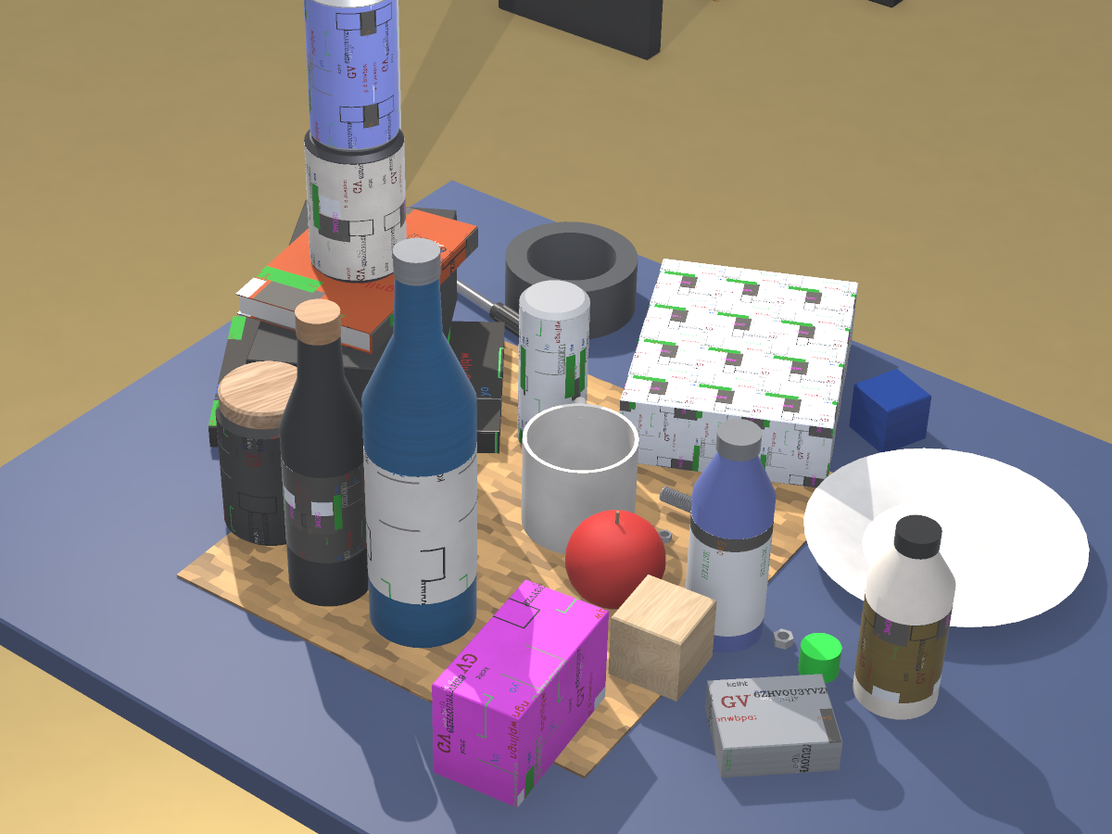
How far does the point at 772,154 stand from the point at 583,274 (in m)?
1.83

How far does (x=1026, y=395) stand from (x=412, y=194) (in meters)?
1.03

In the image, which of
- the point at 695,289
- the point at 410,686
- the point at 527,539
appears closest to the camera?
the point at 410,686

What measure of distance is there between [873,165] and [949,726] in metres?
2.28

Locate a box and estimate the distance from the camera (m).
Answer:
(773, 726), 1.482 m

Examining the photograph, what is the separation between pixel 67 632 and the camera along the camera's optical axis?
158.2cm

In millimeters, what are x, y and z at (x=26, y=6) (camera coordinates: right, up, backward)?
(-962, 747, -4114)

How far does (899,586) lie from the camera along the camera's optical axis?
147.2 centimetres

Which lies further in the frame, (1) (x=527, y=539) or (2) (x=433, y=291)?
(1) (x=527, y=539)

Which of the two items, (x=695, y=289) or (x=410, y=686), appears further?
(x=695, y=289)

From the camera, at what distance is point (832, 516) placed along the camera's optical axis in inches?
66.27

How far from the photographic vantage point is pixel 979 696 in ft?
5.08

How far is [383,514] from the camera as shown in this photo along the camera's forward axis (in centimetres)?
151.4

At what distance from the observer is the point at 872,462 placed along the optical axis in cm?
172.9

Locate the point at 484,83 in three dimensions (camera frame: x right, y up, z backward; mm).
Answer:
(-124, 575, -3908)

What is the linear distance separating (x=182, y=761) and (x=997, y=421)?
115.6 cm

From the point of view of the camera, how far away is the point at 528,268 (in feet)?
6.20

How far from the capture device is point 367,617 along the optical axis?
1.60m

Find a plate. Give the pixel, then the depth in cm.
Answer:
(980, 517), 170.1 cm
